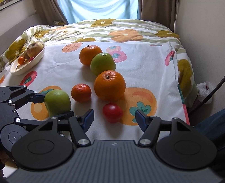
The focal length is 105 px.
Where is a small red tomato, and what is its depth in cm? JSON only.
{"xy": [112, 114], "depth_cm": 16.1}
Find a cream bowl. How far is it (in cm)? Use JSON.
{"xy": [28, 67], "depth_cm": 28.1}
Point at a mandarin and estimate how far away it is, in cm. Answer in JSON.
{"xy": [81, 92], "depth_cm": 18.4}
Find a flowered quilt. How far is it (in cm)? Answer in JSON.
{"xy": [126, 28], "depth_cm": 90.4}
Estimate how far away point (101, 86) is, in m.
0.179
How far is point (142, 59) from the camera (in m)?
0.283
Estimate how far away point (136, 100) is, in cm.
19.7
